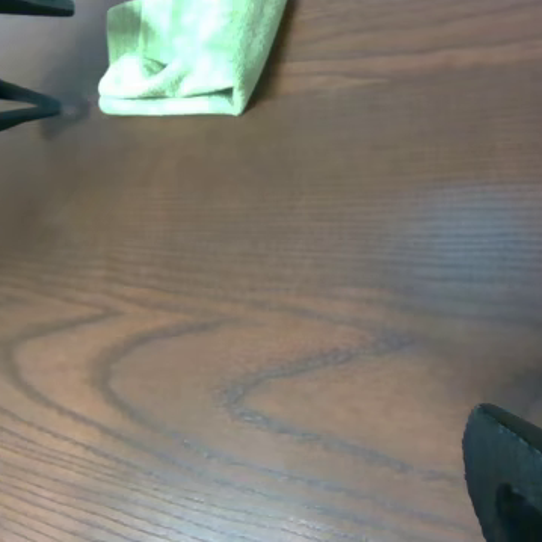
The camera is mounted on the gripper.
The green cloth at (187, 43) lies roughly 35.4cm from the fingertips.
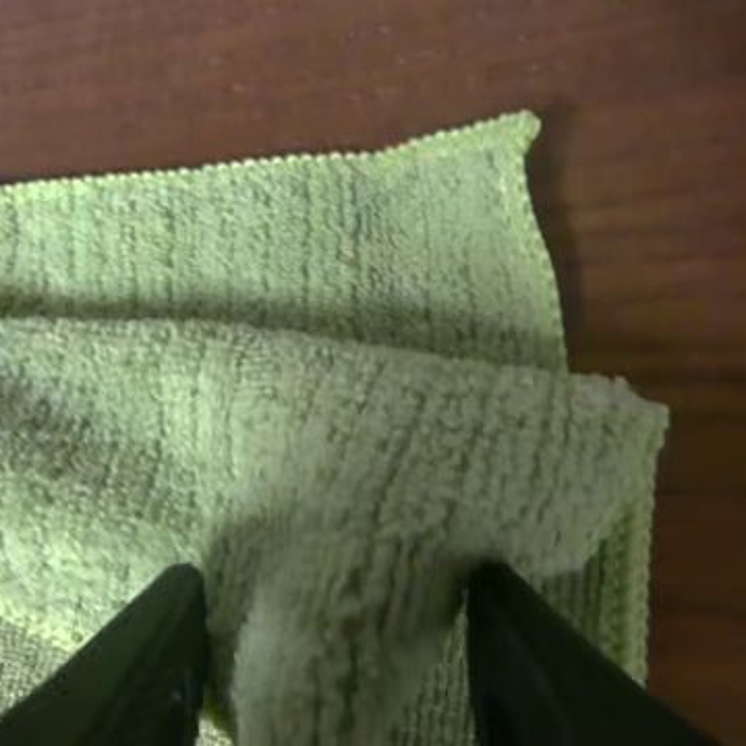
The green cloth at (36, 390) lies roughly 6.6cm from the fingertips.
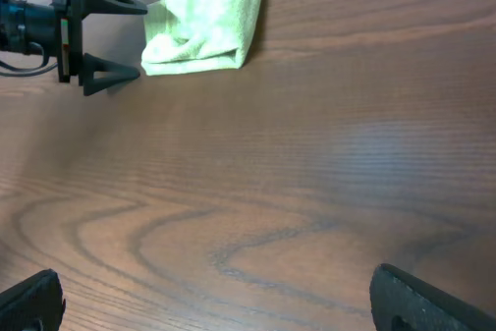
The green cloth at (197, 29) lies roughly 34.6cm from the fingertips.
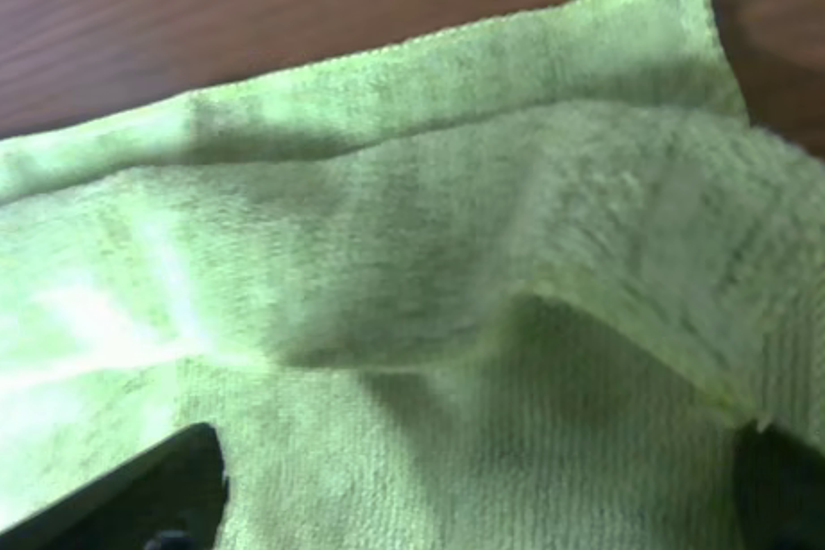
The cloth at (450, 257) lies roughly 3.9cm from the fingertips.
